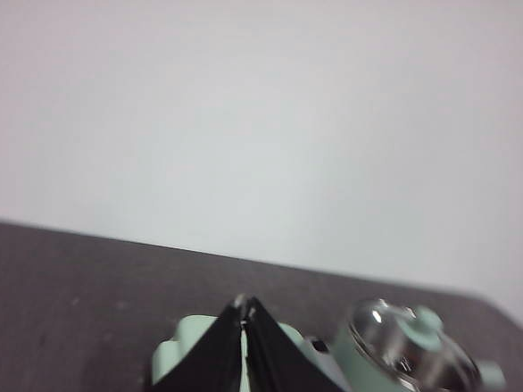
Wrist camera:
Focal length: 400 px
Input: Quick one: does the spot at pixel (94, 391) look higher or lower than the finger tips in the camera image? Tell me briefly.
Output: The spot at pixel (94, 391) is lower in the camera image.
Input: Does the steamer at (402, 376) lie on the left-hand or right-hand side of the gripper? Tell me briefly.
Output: My answer: right.
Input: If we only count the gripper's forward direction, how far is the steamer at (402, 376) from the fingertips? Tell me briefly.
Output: 22.3 centimetres forward.
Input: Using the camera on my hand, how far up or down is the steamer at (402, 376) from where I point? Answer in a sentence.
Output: Nudge it 22.6 centimetres down.
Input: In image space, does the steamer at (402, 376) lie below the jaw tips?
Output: Yes.
